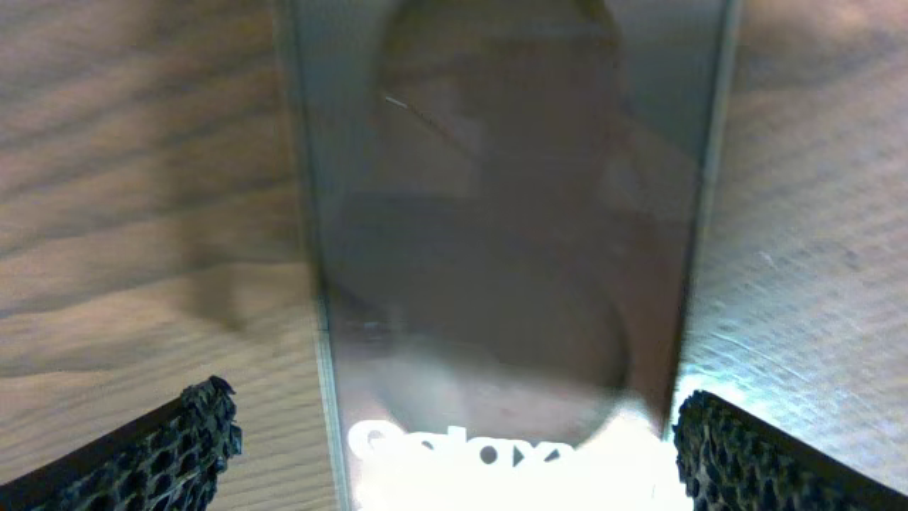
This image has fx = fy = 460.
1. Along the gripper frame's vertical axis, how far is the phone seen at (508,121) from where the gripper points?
2.2in up
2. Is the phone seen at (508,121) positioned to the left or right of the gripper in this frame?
Right
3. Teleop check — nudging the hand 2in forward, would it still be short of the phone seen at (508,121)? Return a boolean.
False
